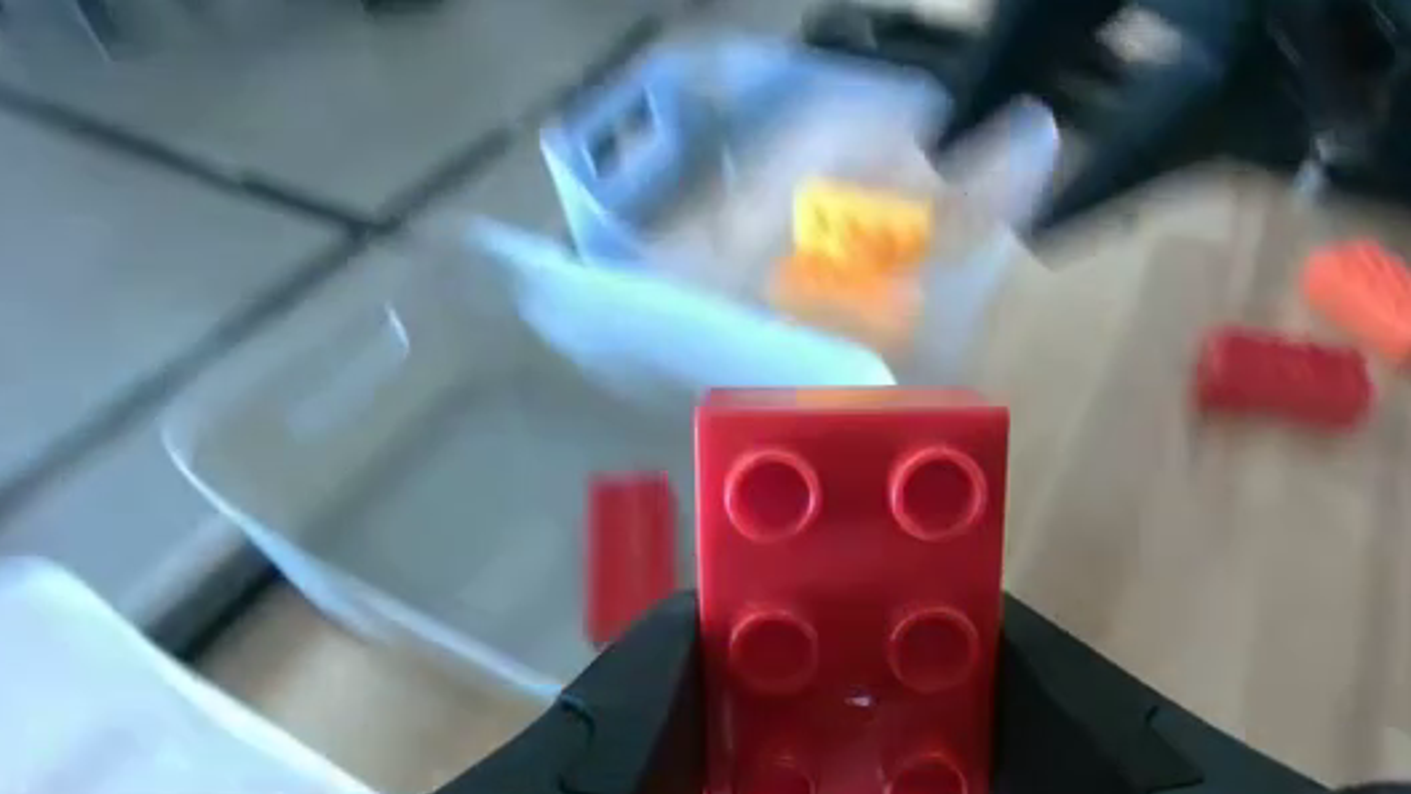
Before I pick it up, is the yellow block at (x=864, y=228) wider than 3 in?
No.

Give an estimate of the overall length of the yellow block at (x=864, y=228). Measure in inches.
About 2.6 in.

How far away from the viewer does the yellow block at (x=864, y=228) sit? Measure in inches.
About 15.9 in.

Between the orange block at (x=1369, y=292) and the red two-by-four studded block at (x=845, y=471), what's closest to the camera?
The red two-by-four studded block.

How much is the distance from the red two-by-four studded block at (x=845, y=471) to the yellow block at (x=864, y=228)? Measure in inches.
About 13.5 in.

